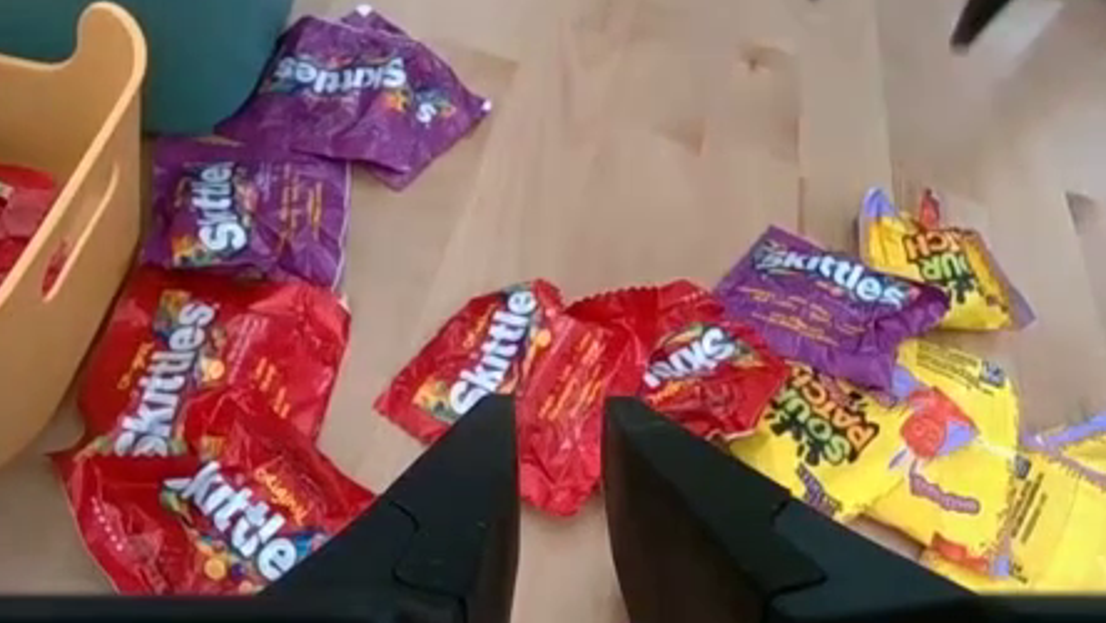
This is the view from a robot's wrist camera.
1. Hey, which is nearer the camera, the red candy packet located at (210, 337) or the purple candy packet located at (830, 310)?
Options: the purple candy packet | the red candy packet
the red candy packet
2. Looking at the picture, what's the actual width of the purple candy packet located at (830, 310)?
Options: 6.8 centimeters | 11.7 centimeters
6.8 centimeters
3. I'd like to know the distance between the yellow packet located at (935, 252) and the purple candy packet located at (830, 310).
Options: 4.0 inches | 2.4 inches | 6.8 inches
2.4 inches
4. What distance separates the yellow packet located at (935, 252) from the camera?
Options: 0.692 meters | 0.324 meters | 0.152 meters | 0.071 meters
0.324 meters
